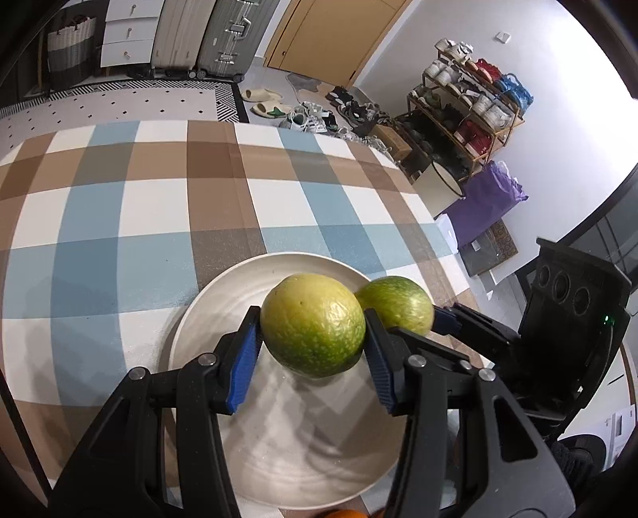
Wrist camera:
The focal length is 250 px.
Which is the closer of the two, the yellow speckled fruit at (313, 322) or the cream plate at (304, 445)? The yellow speckled fruit.
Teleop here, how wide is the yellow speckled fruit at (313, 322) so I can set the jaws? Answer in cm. Around 4.7 cm.
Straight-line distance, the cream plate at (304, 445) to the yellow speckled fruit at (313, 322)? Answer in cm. Around 13.4 cm.
